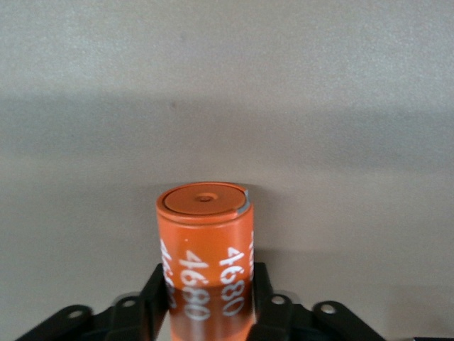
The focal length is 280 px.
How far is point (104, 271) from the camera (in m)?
0.17
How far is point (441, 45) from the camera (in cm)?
12.3
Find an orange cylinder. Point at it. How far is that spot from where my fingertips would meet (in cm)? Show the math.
Where the fingertips would meet: pixel (211, 277), depth ≈ 16.4 cm
Orange cylinder: pixel (206, 218), depth ≈ 11.3 cm
Ahead = object depth − fingertip depth = 11.3 − 16.4 = -5.1 cm
Right of the fingertips ≈ 0.1 cm
Down from the fingertips ≈ -4.4 cm
Straight-line distance = √(ahead² + right² + down²) = √((-5.1)² + 0.1² + (-4.4)²) = 6.7 cm
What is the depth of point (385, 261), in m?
0.16
